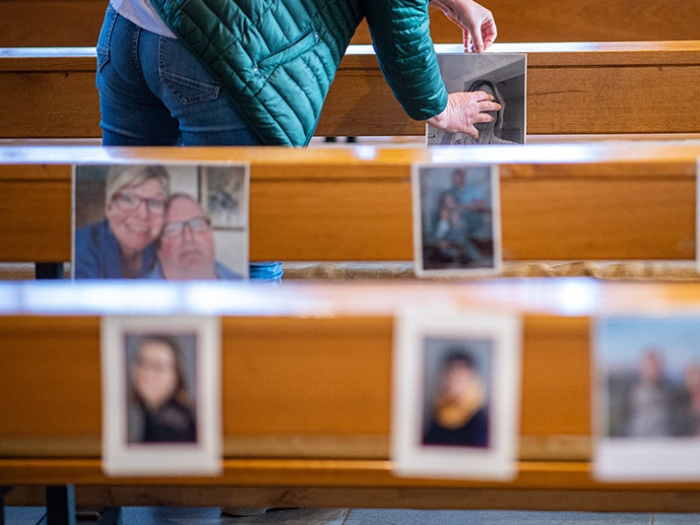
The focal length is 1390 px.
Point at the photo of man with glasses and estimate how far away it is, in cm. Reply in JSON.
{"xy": [156, 222], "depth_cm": 216.4}
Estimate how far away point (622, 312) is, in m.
1.737
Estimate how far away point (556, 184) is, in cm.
219.6
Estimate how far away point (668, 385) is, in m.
1.721
